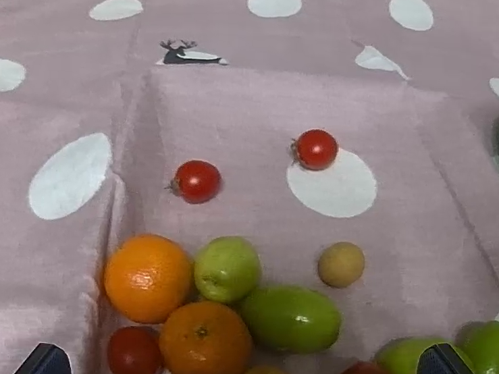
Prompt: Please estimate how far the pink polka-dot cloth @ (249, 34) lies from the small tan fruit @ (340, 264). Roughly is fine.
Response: They're about 13 inches apart.

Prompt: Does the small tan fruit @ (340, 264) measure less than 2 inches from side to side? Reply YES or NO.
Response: YES

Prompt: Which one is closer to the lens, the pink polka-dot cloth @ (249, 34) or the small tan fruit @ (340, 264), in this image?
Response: The small tan fruit, by the look of it.

